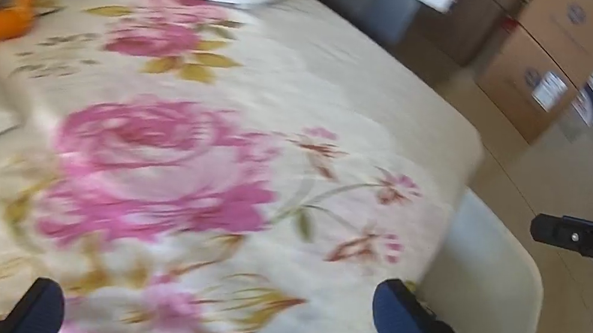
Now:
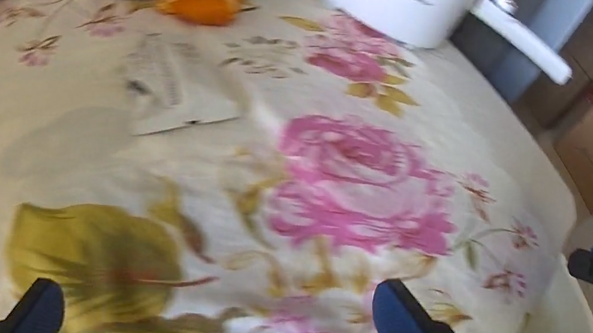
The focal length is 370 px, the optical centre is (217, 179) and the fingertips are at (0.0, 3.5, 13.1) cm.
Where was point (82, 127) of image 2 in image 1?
out of view
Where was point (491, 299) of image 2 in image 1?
[340, 273]
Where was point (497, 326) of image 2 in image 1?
[351, 304]
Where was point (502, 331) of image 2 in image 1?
[360, 310]
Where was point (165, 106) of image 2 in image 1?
out of view
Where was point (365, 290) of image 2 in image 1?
[145, 284]
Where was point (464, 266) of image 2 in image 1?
[293, 239]
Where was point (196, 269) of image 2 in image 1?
out of view
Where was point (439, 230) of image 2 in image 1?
[251, 202]
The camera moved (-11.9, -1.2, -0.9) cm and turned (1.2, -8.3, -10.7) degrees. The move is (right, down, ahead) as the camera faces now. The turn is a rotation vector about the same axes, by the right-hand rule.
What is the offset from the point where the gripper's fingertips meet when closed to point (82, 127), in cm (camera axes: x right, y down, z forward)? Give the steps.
Match in image 1: out of view, so can't triangulate
Depth by eye ~ 24.3 cm
Right of the camera ~ -9.4 cm
Down from the camera ~ -3.6 cm
From the fingertips = (right, down, depth) - fingertips = (-9.4, -3.6, 24.3) - (0.0, 3.5, 13.1) = (-9.4, -7.1, 11.2) cm
Between the fingers? no
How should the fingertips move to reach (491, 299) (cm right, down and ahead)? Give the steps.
Match in image 1: (340, 273)
Lens distortion: too large to triangulate
Depth by eye ~ 22.3 cm
Right of the camera ~ 21.9 cm
Down from the camera ~ 9.5 cm
From the fingertips = (right, down, depth) - fingertips = (21.9, 9.5, 22.3) - (0.0, 3.5, 13.1) = (21.9, 6.0, 9.2) cm
Between the fingers? no
